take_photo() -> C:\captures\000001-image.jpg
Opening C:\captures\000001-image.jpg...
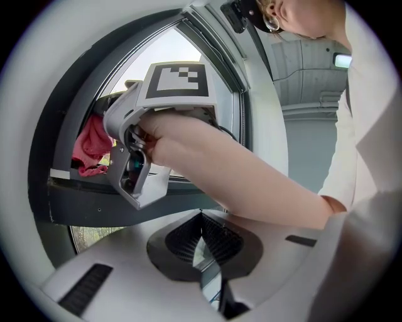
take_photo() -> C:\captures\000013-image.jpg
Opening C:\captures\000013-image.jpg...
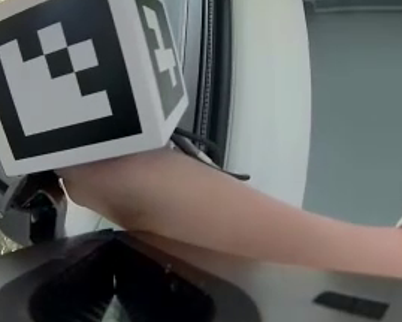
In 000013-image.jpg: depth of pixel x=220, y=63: 65.5 centimeters
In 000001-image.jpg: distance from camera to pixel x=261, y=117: 57.5 centimeters
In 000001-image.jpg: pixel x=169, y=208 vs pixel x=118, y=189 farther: pixel x=169, y=208
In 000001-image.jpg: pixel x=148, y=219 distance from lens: 15.7 centimeters
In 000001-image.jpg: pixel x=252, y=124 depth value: 61.1 centimeters
